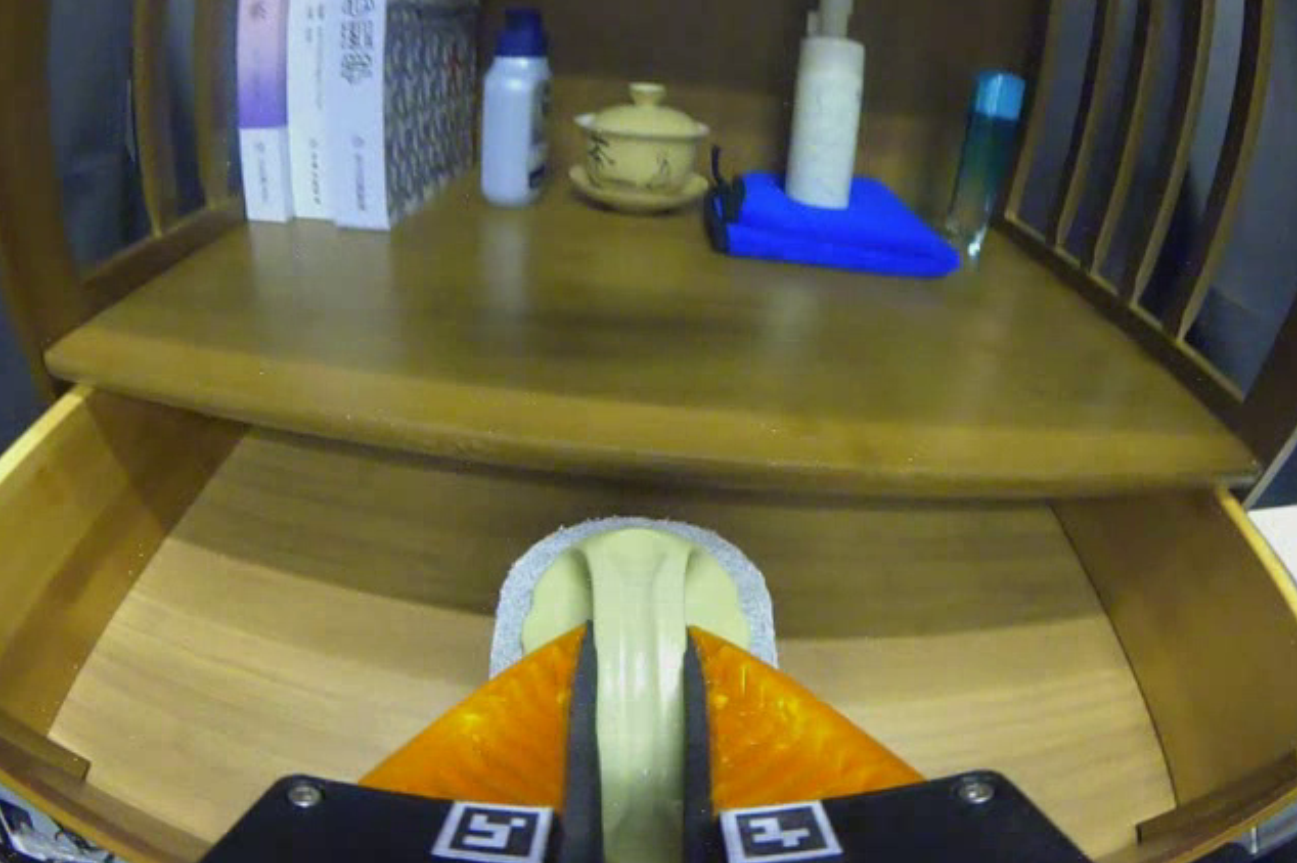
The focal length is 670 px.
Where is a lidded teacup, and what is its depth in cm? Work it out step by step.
Position in the image: (643, 142)
Endpoints: (580, 144), (703, 150)
Apparent size = √((703 - 580)² + (150 - 144)²) = 123 px
Physical size ≈ 7.2 cm
Distance from the camera = focal length · physical size / apparent size = 670 · 7.2 / 123 = 39.2 cm
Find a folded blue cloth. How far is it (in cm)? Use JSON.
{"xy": [835, 228], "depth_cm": 35.9}
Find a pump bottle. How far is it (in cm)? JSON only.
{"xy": [827, 101], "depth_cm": 38.2}
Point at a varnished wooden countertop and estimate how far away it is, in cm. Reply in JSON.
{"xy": [620, 346], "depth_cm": 25.8}
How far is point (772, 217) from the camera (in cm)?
35.8
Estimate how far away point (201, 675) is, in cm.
20.4
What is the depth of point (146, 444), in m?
0.244
